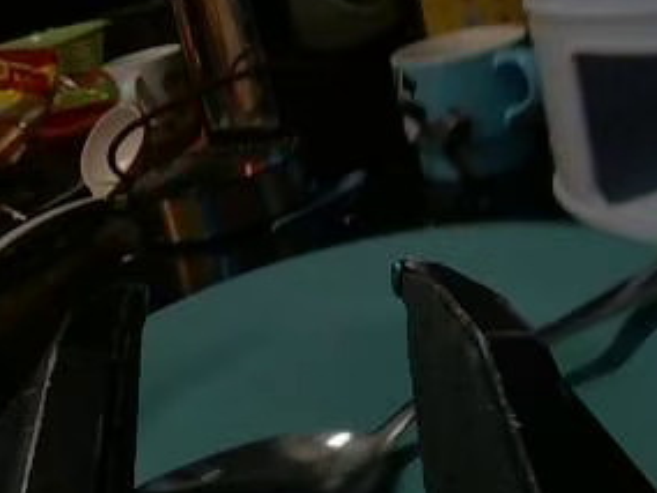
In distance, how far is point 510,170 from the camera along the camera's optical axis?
564 millimetres

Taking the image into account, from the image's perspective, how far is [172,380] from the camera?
317mm

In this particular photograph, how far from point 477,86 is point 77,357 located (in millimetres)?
480

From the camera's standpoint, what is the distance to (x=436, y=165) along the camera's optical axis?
58.6cm

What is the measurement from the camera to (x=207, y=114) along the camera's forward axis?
66.4cm

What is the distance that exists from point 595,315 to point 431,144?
12.83 inches

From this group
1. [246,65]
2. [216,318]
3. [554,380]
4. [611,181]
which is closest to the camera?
[554,380]

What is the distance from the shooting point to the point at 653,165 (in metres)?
0.420

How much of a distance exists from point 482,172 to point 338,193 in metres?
0.096

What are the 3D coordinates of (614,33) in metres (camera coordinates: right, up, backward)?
(0.116, 0.088, -0.395)

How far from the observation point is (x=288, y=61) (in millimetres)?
632

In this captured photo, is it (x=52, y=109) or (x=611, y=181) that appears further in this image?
(x=52, y=109)

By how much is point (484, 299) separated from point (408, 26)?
0.579 m

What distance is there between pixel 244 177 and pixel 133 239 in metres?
0.094

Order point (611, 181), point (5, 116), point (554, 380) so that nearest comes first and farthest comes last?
point (554, 380)
point (611, 181)
point (5, 116)

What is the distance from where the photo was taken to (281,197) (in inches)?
23.56

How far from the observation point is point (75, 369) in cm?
8.4

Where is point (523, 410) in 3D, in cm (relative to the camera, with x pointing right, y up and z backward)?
(1.6, -1.3, -8.1)

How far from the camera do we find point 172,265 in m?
0.568

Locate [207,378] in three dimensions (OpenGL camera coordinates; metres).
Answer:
(-0.042, -0.044, -0.317)

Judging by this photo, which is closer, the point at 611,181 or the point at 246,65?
the point at 611,181

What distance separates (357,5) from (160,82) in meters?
0.256

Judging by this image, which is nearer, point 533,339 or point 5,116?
point 533,339
